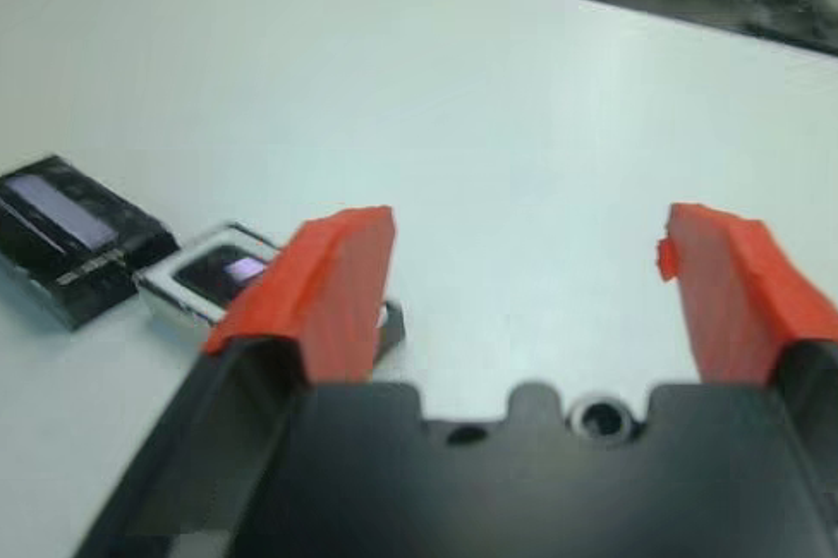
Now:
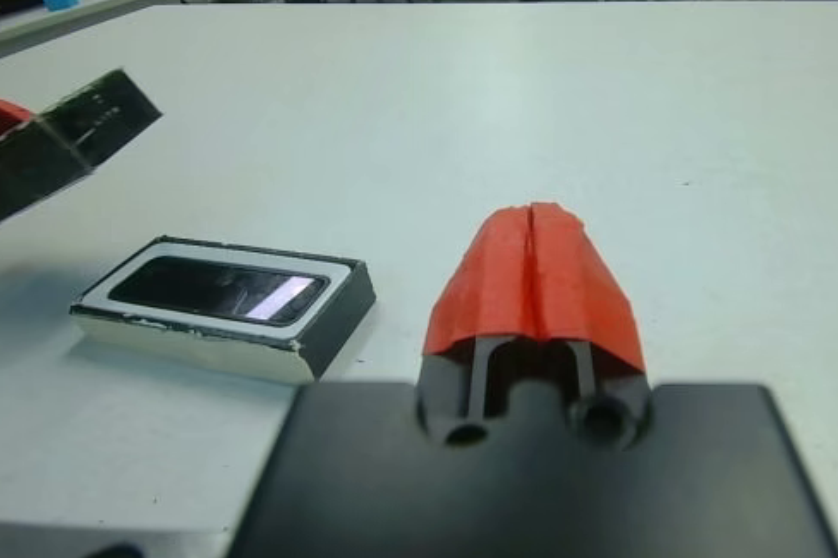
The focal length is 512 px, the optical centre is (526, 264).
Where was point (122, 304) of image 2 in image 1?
[182, 290]
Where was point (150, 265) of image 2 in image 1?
[217, 252]
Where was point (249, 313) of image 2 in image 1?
hidden
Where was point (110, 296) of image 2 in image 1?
[175, 276]
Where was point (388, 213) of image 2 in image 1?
[442, 242]
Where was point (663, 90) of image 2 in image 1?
[757, 166]
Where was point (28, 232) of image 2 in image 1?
[130, 166]
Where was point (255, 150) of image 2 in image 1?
[345, 130]
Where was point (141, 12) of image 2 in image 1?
out of view
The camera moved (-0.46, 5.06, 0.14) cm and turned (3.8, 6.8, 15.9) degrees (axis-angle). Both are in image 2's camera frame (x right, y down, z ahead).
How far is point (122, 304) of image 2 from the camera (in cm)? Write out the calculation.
Same point in image 1: (182, 290)
Lens distortion: small
With the camera's turn undone = (182, 290) rotated by (-3.8, -6.8, -15.9) degrees = (110, 440)
Disparity in y = 440 − 304 = 136 px
Pixels from centre = 440 − 264 = 176 px
Depth = (focal length × move down − pixels from centre × move ahead) ÷ disparity = (512 × 5.06 − 176 × 0.14) ÷ 136 = (2590.72 − 24.64) ÷ 136 = 2566.08 ÷ 136 = 18.9 cm
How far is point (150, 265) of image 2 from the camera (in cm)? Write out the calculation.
Same point in image 1: (217, 252)
Lens distortion: small
With the camera's turn undone = (217, 252) rotated by (-3.8, -6.8, -15.9) degrees = (140, 388)
Disparity in y = 388 − 265 = 123 px
Pixels from centre = 388 − 264 = 124 px
Depth = (focal length × move down − pixels from centre × move ahead) ÷ disparity = (512 × 5.06 − 124 × 0.14) ÷ 123 = (2590.72 − 17.36) ÷ 123 = 2573.36 ÷ 123 = 20.9 cm
